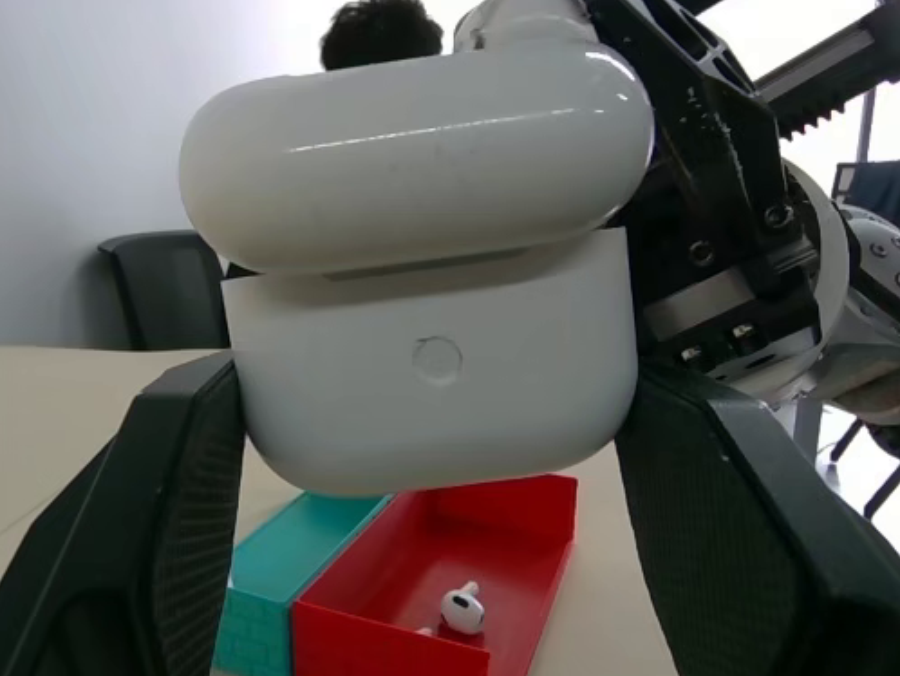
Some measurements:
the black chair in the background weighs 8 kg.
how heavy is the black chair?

8 kg

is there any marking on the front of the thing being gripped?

yes, there's a faint round outline in the middle of its front.

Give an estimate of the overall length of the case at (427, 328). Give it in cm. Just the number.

4.9

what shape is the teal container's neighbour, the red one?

it's a rectangular open-topped box.

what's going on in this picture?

a robot gripper is holding a white earbud case above a table with a red box and a teal box on it.

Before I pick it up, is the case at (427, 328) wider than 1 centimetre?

yes

